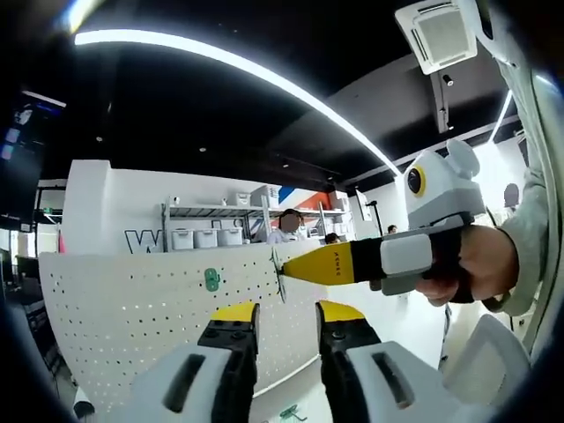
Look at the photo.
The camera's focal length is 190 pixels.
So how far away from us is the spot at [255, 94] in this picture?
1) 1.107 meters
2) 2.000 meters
2
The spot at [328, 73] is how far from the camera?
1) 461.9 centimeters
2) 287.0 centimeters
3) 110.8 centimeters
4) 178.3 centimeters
4
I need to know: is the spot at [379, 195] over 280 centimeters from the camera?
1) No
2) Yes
2
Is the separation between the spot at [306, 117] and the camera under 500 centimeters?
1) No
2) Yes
2
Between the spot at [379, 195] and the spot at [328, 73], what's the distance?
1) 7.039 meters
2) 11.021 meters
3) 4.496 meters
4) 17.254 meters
3
